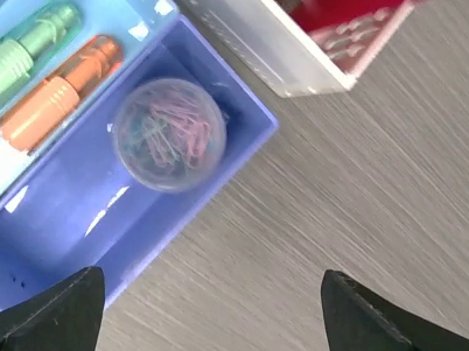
the blue bin located at (75, 212) offset from gripper (L/R):
left 88 mm
TCP to the blue bin located at (75, 212) along tool axis:
107 mm
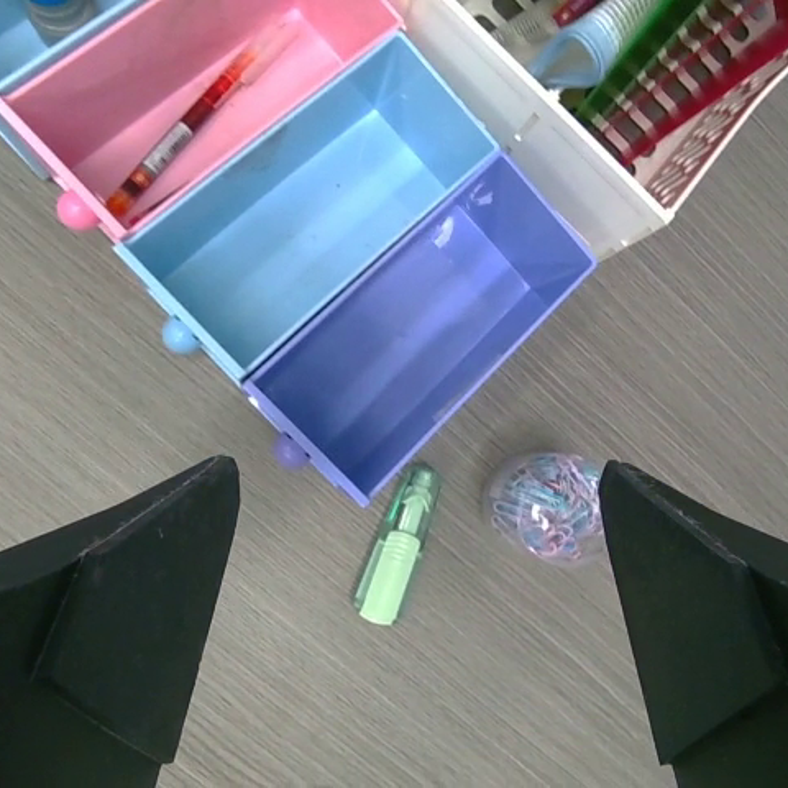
the purple bin located at (398, 352) offset from gripper (L/R):
left 15 mm
TCP to the purple bin located at (398, 352) along tool axis:
167 mm
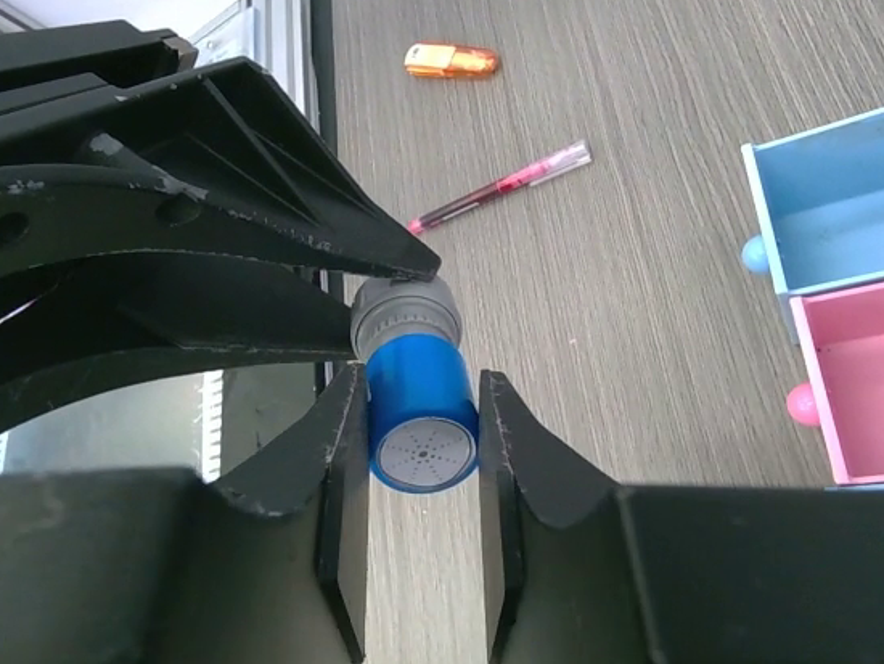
the pink bin located at (878, 343) offset from gripper (L/R):
right 208 mm
TCP to the pink bin located at (878, 343) along tool axis:
94 mm
